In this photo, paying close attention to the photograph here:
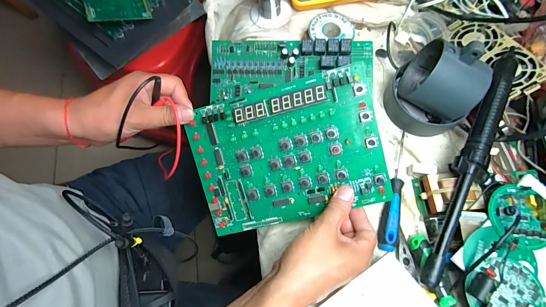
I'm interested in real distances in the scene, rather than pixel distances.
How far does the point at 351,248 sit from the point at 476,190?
0.594 ft

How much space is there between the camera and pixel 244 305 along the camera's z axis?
10.88 inches

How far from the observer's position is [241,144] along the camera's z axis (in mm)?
345

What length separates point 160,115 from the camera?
1.069ft

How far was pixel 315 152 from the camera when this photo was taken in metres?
0.33

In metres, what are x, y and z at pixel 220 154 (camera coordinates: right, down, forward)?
(-0.064, 0.001, 0.353)

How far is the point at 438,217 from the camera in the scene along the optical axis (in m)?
0.35

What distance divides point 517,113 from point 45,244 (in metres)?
0.61

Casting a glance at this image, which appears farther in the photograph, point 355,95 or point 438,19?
point 438,19

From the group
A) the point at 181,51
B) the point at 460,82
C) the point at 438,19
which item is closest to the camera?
the point at 460,82

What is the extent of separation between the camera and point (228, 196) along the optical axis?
358 mm

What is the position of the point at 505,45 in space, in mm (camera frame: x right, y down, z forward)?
(316, -148, 393)

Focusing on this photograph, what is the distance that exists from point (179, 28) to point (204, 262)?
674 millimetres

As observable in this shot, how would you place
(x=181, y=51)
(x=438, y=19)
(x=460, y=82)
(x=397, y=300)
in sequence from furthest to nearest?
1. (x=181, y=51)
2. (x=438, y=19)
3. (x=460, y=82)
4. (x=397, y=300)

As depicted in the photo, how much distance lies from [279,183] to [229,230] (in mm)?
89

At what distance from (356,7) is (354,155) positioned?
0.947ft

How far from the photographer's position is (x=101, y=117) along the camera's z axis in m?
0.30

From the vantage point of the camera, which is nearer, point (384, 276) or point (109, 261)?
point (384, 276)

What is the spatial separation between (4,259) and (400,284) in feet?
1.25

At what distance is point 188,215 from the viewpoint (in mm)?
553

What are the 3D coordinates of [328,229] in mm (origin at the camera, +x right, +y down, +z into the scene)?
(56, 77, 293)

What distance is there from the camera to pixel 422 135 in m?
0.41
